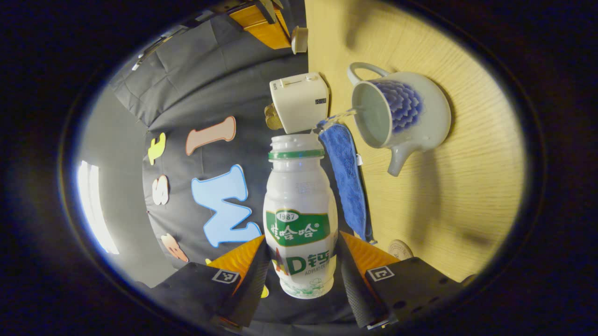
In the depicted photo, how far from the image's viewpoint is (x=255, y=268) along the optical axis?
0.253ft

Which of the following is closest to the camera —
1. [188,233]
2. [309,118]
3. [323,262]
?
[323,262]

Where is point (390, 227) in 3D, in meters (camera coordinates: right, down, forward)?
(0.180, 0.131, 0.237)

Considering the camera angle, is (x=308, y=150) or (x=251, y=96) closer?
(x=308, y=150)

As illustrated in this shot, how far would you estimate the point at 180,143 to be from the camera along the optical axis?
620 mm

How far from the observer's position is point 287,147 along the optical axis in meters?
0.100

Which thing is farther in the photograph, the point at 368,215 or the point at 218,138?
the point at 218,138

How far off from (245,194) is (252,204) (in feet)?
0.173

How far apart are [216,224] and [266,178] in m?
0.330

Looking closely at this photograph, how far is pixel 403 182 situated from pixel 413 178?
28 millimetres

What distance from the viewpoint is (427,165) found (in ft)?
0.439

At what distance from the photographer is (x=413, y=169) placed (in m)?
0.164

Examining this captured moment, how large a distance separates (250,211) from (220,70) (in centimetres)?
85.7

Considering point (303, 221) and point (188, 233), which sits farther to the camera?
point (188, 233)

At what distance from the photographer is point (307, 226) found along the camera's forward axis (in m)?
0.094

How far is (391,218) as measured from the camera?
0.236 metres

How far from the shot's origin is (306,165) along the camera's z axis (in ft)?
0.330

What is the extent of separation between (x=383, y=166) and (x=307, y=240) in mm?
221

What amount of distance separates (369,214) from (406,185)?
0.183m

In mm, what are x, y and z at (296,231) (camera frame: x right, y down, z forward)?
(-2, 47, 93)

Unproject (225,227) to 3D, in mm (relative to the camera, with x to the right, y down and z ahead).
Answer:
(-309, 268, 525)

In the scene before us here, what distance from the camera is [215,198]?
1.789 feet

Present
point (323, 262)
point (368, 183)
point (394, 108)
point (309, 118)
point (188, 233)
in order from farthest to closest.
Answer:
point (188, 233) → point (309, 118) → point (368, 183) → point (323, 262) → point (394, 108)
